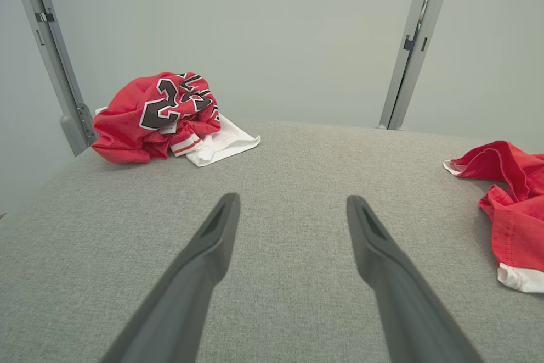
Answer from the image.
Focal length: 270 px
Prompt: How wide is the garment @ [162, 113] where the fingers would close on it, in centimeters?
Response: Maybe 10.4 cm.

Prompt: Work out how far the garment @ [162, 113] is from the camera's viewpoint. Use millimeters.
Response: Depth: 326 mm.

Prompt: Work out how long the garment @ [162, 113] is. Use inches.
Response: About 6.2 in, I think.

